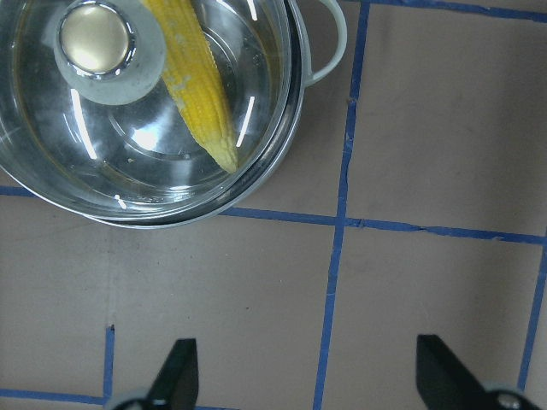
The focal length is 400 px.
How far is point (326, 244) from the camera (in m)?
0.441
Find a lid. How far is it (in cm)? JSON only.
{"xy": [91, 134], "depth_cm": 35.7}
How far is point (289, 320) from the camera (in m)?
0.451
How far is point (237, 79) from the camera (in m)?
0.379
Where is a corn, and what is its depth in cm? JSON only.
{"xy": [192, 80], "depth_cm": 32.8}
